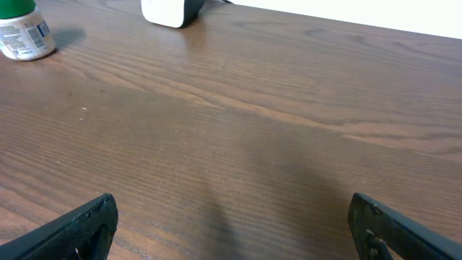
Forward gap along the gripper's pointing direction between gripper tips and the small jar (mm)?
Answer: 280 millimeters
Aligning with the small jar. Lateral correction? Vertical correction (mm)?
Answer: left by 291 millimeters and up by 50 millimeters
